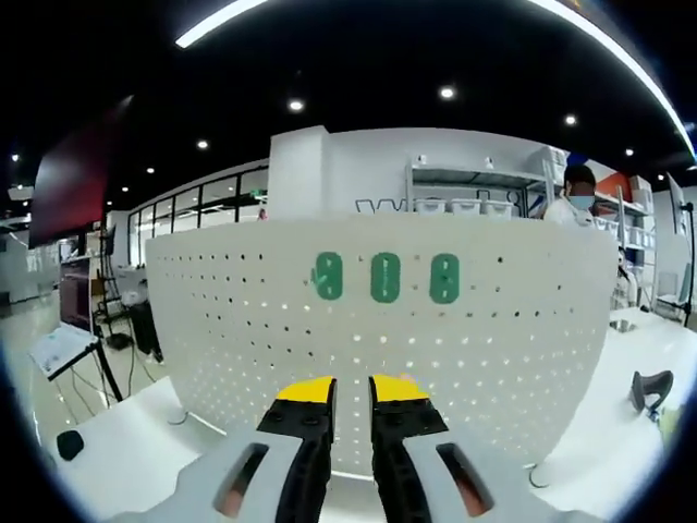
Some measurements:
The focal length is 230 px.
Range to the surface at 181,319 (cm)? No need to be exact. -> approximately 28 cm
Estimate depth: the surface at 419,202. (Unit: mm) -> approximately 1944 mm
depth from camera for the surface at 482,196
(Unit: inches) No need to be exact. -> approximately 89 in
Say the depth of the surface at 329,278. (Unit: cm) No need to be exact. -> approximately 21 cm
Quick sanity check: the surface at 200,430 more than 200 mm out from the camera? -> yes
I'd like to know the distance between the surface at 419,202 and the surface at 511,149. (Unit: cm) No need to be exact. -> approximately 170 cm
